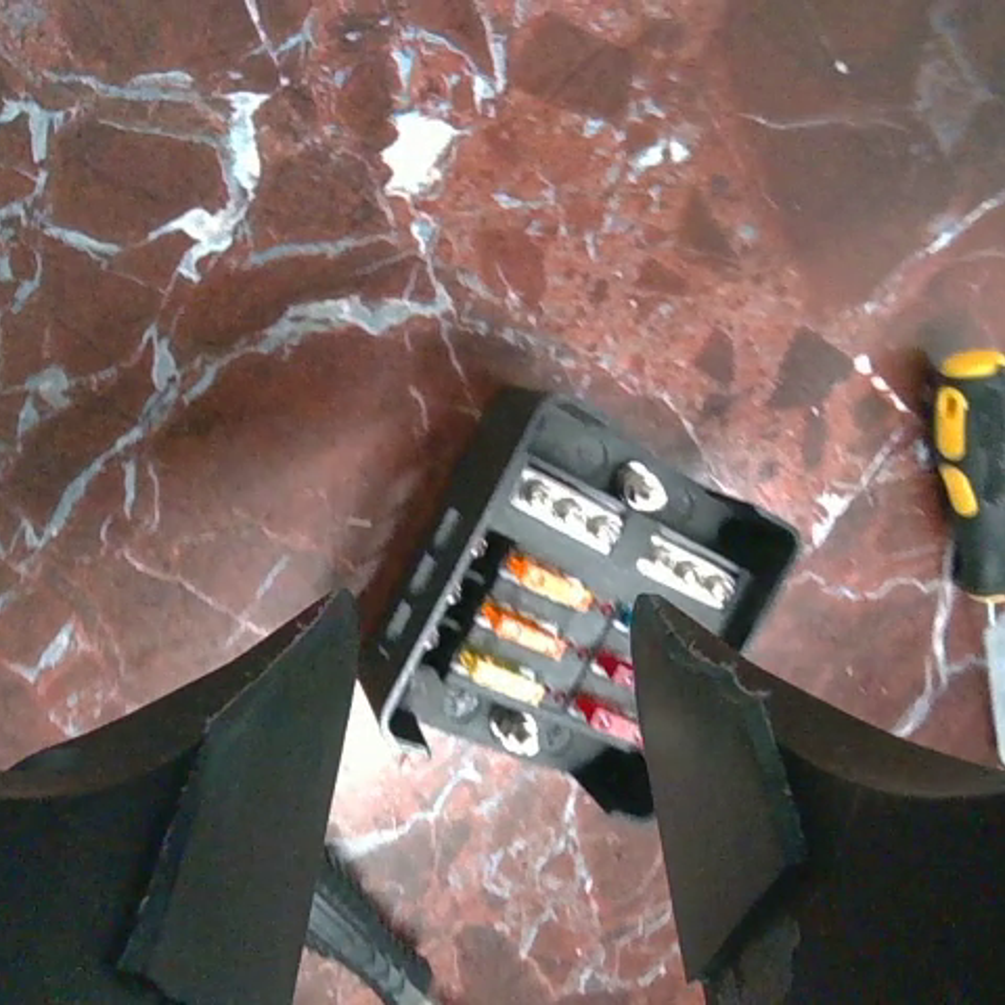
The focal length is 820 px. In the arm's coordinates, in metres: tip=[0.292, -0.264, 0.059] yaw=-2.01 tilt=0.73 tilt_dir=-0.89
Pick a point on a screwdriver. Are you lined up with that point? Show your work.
Screwdriver: at (980, 430)
Going straight down, the gripper lands at: (382, 525)
Gap right in the picture ≈ 0.176 m
Gap up in the picture ≈ 0.019 m
Picture right, in the arm's axes = (cos(yaw), sin(yaw)) = (cos(-2.01), sin(-2.01)) = (-0.425, -0.905)
Picture up, in the arm's axes = (-sin(yaw), cos(yaw)) = (0.905, -0.425)
Move = gap right × picture right + gap up × picture up = 0.176 × (-0.425, -0.905) + 0.019 × (0.905, -0.425) = (-0.058, -0.167) m
New position = tip + move = (0.292, -0.264) + (-0.058, -0.167) = (0.234, -0.431) m
Distance to move = √((-0.058)² + (-0.167)²) = 0.177 m
Lined up (within 0.02 m)? 0.177 ≥ 0.02, so no
